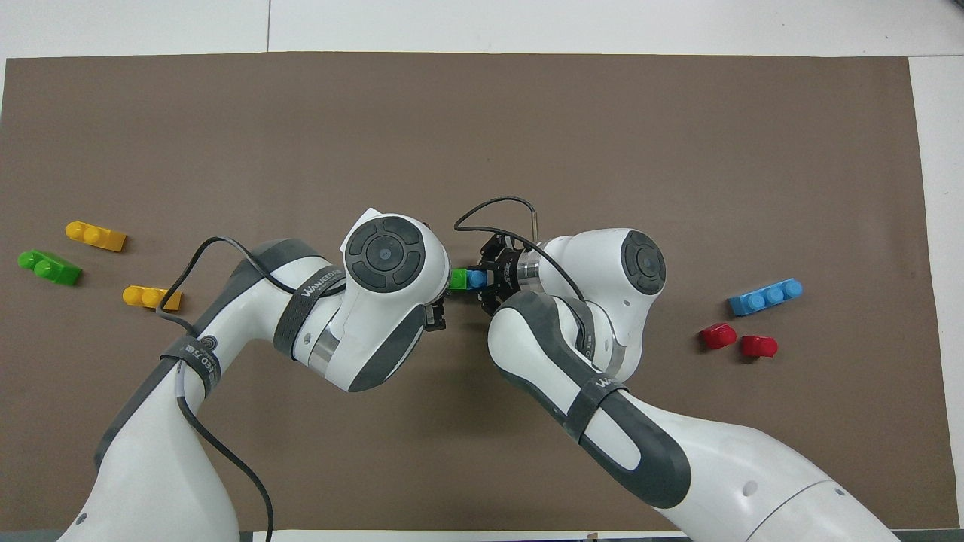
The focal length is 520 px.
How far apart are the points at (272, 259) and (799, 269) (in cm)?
80.9
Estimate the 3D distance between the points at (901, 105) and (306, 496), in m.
1.190
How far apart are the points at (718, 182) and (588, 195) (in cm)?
22.1
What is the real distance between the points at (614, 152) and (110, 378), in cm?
91.3
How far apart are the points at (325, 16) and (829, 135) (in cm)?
89.7
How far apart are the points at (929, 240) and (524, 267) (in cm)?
72.5
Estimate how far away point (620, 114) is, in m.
0.890
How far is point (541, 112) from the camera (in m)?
0.888
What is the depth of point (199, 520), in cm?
34.6
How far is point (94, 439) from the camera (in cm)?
82.1
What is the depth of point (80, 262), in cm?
86.0
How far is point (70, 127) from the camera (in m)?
0.887
